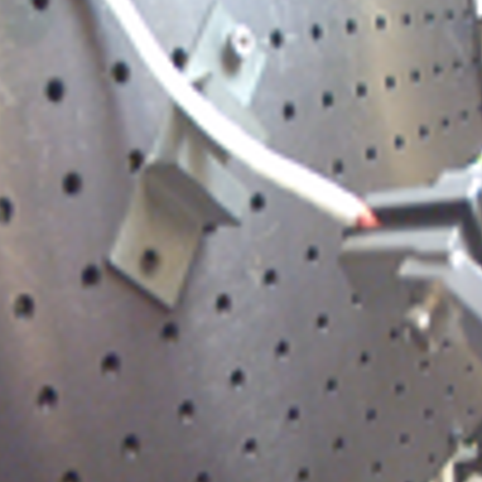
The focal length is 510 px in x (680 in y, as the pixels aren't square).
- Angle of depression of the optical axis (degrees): 55
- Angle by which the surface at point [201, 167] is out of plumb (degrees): 87
